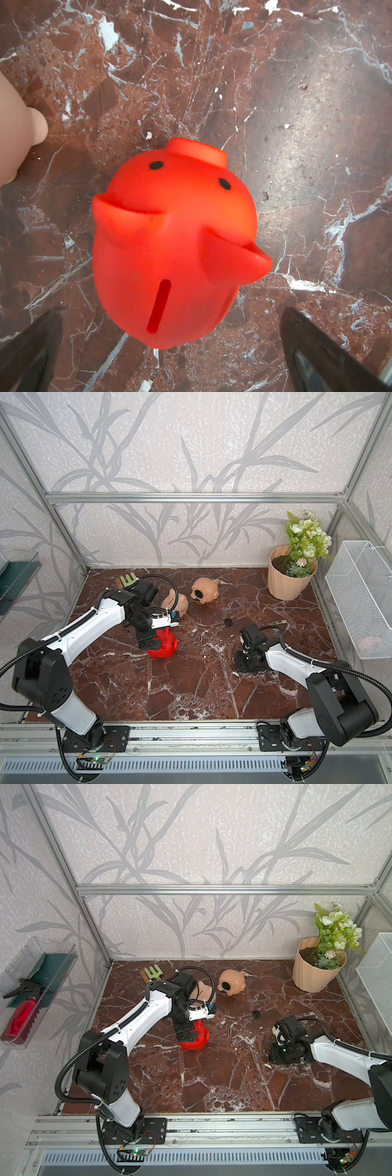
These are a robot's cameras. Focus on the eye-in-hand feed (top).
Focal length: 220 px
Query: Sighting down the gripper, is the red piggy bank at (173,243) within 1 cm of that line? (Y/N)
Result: N
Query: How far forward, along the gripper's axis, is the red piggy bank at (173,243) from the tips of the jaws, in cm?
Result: 2.0 cm
